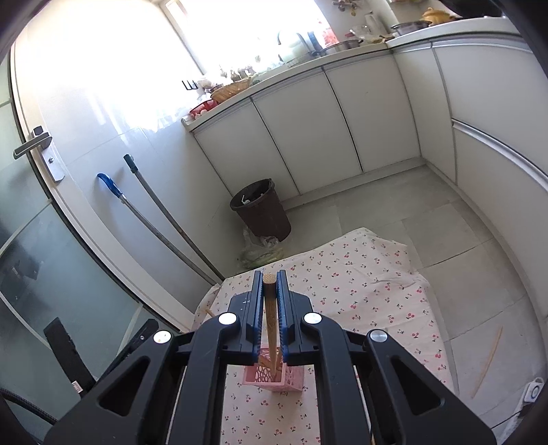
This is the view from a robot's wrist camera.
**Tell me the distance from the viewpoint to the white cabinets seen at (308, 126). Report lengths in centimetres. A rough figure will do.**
101

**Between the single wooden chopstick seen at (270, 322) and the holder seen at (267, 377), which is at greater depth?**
holder

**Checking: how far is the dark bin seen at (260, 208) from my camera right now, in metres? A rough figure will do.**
1.04

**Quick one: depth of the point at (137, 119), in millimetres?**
726

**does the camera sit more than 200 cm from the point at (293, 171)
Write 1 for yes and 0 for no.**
0

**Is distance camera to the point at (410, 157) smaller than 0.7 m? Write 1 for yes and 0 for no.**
0

